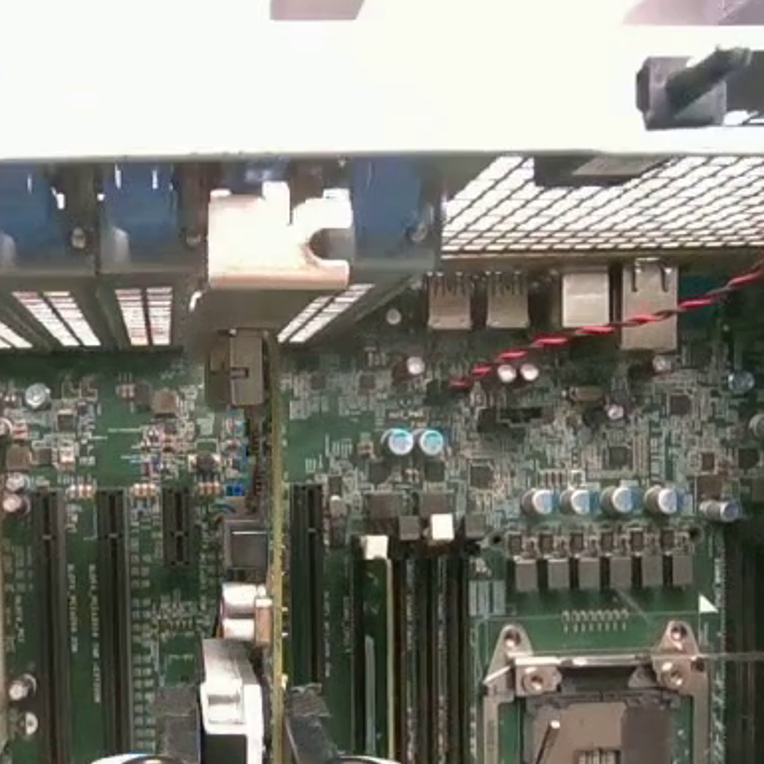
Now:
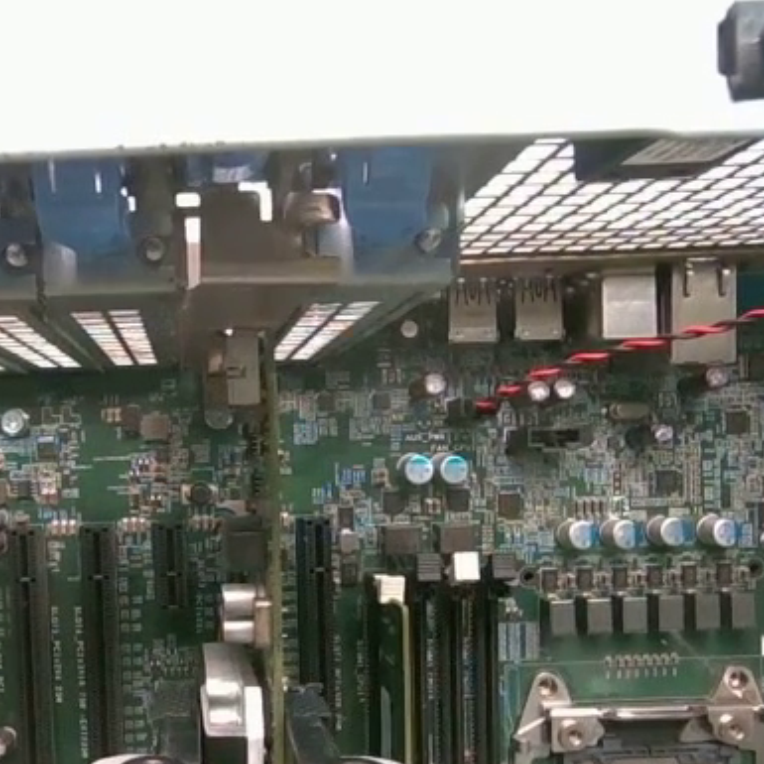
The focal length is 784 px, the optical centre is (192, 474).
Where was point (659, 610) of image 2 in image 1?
[610, 570]
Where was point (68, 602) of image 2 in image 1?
[83, 560]
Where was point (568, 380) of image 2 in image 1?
[533, 364]
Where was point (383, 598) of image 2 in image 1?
[369, 555]
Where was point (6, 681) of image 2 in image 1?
[27, 632]
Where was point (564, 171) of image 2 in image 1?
[527, 179]
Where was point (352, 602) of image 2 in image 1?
[340, 561]
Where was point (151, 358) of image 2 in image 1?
[166, 338]
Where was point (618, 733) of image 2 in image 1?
[573, 679]
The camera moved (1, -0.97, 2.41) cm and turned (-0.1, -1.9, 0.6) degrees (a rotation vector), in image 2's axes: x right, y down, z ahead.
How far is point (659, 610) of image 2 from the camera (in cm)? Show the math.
Match in image 1: (610, 570)
Lens distortion: small
With the camera's turn undone = (610, 570) rotated by (0.1, 1.9, -0.6) degrees = (645, 566)
Shift in y = 566 - 610 = -44 px
Pixels from centre = 566 - 474 = 92 px
Depth = (focal length * move down - pixels from centre * move ahead) / shift = (784 * (-0.97) - 92 * 2.41) / (-44) = (-760.48 - 221.72) / (-44) = -982.2 / (-44) = 22.3 cm
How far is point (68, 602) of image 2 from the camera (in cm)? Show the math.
Match in image 1: (83, 560)
Lens distortion: small
With the camera's turn undone = (83, 560) rotated by (0.1, 1.9, -0.6) degrees = (110, 559)
Shift in y = 559 - 602 = -43 px
Pixels from centre = 559 - 474 = 85 px
Depth = (focal length * move down - pixels from centre * move ahead) / shift = (784 * (-0.97) - 85 * 2.41) / (-43) = (-760.48 - 204.85) / (-43) = -965.33 / (-43) = 22.4 cm
